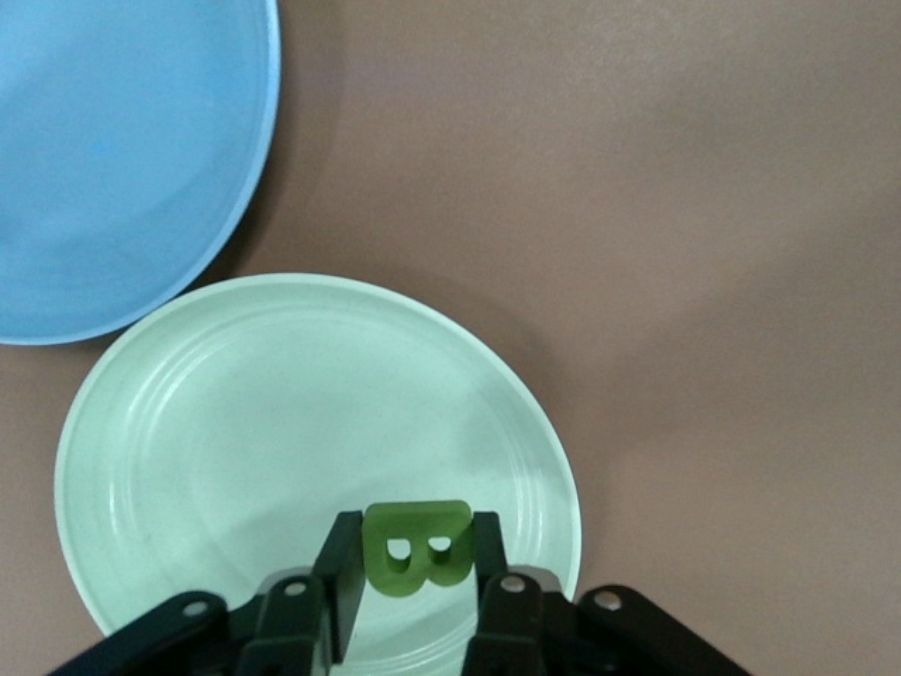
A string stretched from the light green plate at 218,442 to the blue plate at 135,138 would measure 12 cm.
